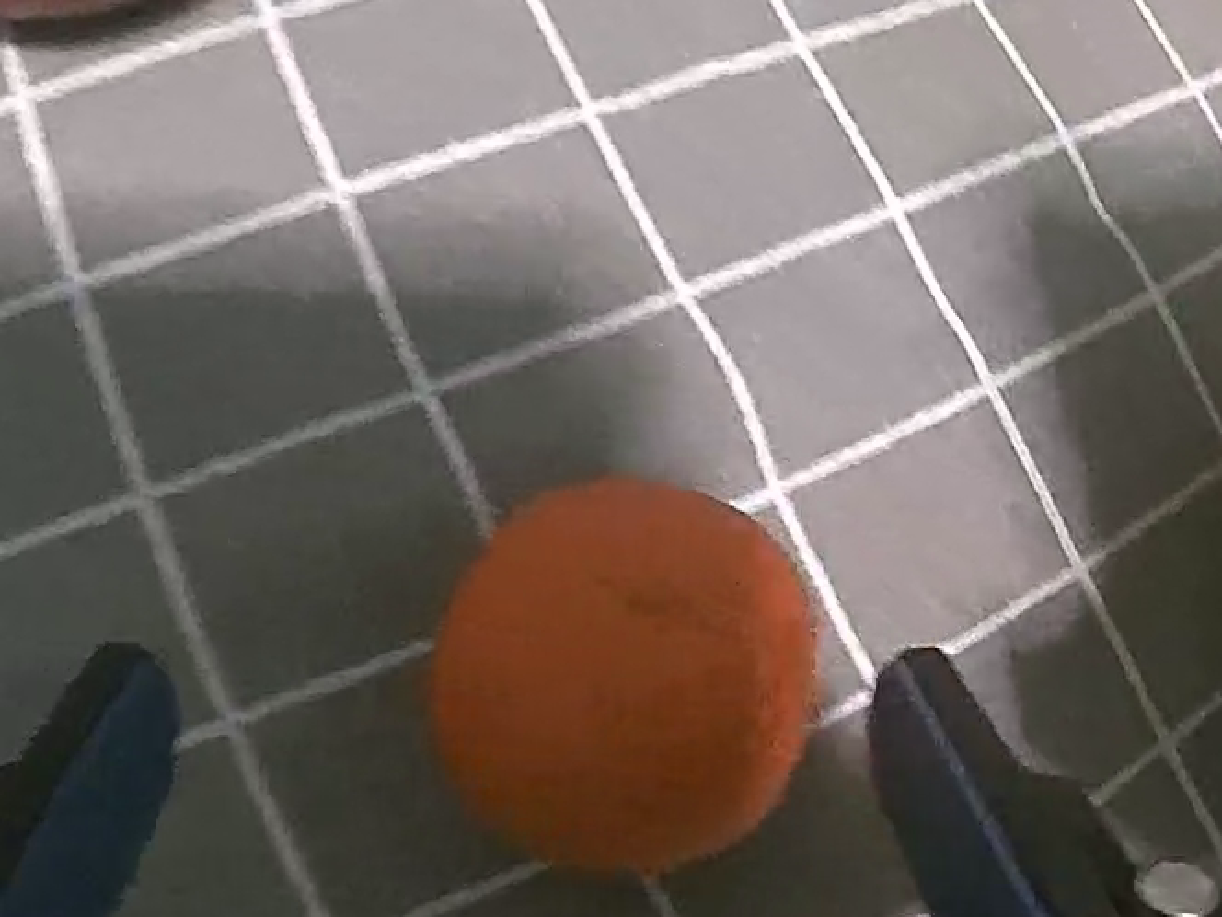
The distance between the lens and the small orange at pixel (630, 641) is 10.9cm.
Width-wise, the small orange at pixel (630, 641) comes in at 4.0cm.
